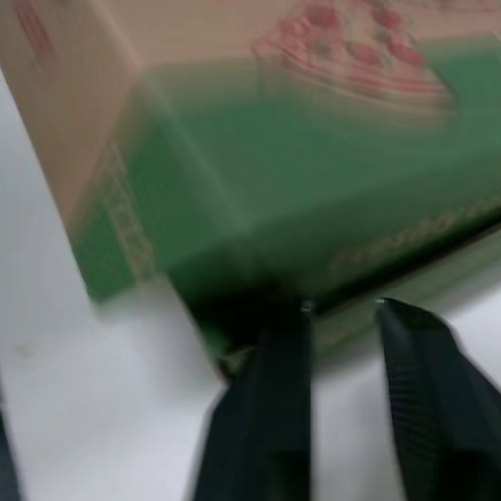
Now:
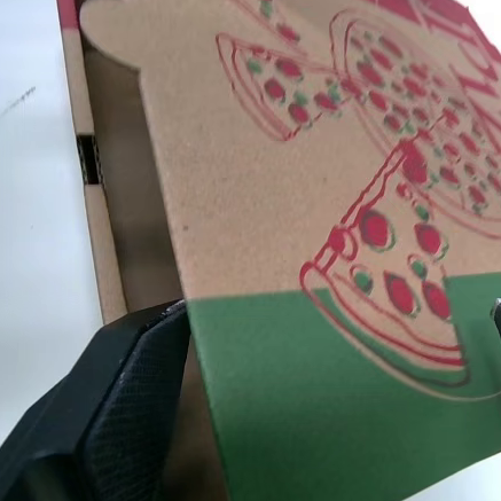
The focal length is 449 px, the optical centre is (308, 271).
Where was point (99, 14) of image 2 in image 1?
out of view
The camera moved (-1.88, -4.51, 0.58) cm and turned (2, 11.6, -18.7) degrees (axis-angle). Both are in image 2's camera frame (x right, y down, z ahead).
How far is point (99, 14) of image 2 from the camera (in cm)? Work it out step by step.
In image 1: out of view, so can't triangulate
Depth by eye ≈ 10.2 cm
